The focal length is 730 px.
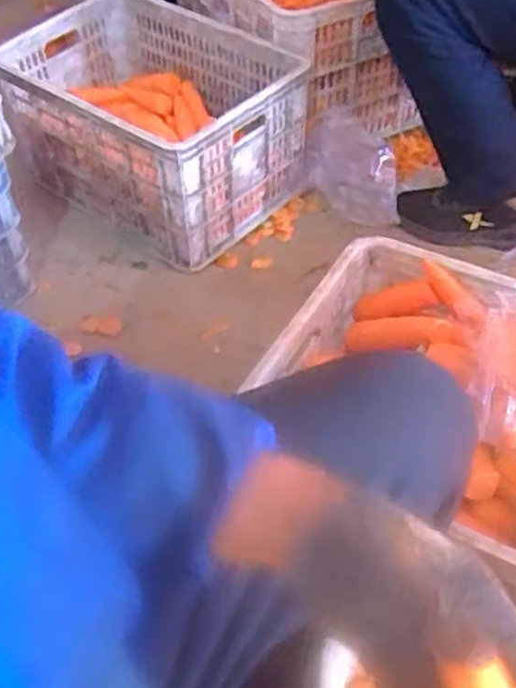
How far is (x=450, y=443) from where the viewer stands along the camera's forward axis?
539 millimetres

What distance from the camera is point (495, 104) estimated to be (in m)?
1.13

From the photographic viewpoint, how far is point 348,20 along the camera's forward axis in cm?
136.0

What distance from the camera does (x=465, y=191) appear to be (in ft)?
4.32

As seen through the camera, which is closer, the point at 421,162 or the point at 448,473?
the point at 448,473

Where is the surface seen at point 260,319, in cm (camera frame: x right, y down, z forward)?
(0.4, -4.0, 126.7)

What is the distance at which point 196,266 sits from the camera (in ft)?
4.35

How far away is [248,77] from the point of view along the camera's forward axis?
1415mm

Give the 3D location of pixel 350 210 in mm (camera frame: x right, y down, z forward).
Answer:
(167, -243, 1370)

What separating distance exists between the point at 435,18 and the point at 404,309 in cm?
43.4

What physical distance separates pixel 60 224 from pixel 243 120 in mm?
490

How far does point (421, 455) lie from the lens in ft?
1.77

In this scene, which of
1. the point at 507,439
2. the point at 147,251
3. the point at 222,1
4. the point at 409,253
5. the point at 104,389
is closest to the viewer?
the point at 104,389

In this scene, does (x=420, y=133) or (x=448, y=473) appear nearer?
(x=448, y=473)

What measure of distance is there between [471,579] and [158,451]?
0.536 feet

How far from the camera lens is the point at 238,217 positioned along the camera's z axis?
4.531ft

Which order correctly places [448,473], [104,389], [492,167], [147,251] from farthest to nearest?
[147,251] → [492,167] → [448,473] → [104,389]

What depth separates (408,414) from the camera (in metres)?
0.55

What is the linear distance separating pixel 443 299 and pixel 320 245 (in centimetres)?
45.5

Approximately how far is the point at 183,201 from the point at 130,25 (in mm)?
588

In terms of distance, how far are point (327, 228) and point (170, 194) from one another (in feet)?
1.06

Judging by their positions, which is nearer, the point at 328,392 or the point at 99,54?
the point at 328,392

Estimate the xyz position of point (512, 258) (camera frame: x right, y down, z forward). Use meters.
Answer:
(0.291, -0.097, 0.865)
